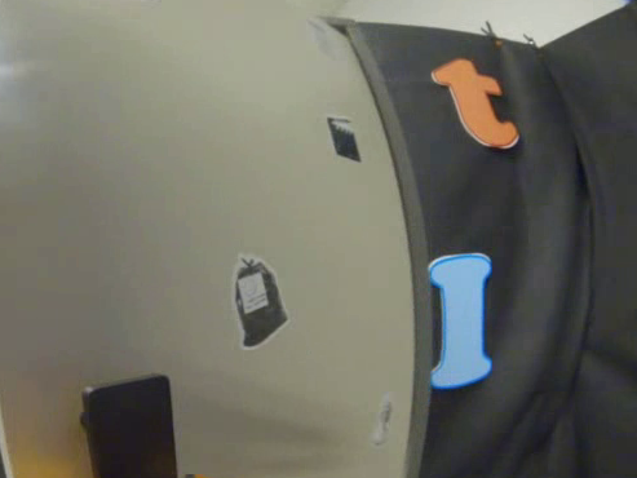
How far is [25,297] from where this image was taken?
117 millimetres

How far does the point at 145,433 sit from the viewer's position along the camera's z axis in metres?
0.129

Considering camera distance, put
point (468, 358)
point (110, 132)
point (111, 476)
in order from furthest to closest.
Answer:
point (468, 358), point (110, 132), point (111, 476)

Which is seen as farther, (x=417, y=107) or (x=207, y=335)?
(x=417, y=107)

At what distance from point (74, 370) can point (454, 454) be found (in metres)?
0.886

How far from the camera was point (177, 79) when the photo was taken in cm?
19.2

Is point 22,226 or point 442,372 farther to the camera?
point 442,372

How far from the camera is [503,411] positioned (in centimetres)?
79.1

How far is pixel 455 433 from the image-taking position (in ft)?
2.573

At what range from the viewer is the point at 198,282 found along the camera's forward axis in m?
0.177

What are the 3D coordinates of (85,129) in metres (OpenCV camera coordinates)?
(-0.090, -0.056, 0.151)

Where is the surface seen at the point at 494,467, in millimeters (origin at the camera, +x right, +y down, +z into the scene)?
(455, 520, 770)

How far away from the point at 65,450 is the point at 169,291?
3.36 inches

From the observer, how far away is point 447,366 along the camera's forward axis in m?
0.805

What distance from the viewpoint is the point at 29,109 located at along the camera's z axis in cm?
13.3

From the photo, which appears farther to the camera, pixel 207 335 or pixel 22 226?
pixel 207 335

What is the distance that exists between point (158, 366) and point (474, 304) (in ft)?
2.545

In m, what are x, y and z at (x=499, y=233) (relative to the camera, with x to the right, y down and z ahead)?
(0.395, -0.033, 0.855)

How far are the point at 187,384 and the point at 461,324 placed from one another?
0.751 m

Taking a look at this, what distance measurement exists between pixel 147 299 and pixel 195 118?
0.104m

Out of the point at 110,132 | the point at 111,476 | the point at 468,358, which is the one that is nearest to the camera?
the point at 111,476

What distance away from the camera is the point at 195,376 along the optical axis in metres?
0.167

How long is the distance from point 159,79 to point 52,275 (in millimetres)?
122
